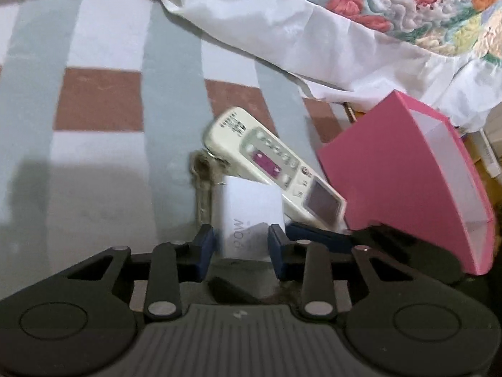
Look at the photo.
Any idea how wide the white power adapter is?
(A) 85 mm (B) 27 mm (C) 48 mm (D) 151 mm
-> C
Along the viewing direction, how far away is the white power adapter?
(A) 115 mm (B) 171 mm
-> B
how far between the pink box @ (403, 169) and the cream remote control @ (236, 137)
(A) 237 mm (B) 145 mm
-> B
